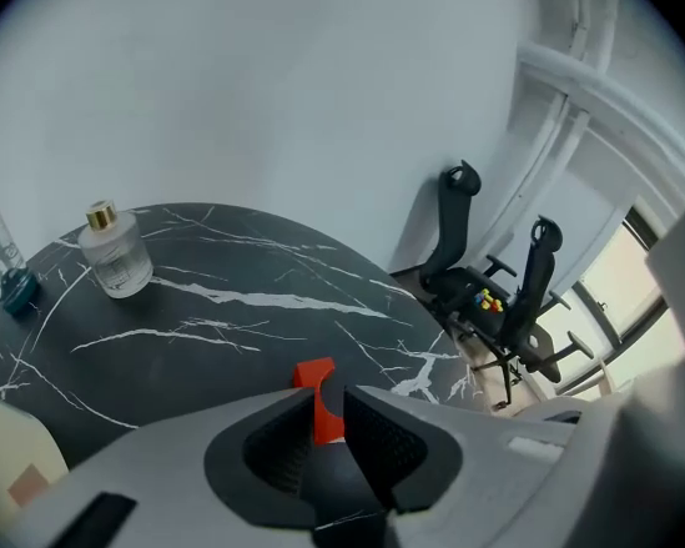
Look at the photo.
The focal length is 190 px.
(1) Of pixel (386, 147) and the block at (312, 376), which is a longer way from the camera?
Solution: Pixel (386, 147)
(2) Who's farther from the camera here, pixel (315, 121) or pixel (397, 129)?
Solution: Pixel (397, 129)
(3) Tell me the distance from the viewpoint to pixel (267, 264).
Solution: 25.1 cm
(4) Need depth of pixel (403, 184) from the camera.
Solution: 86.1 cm
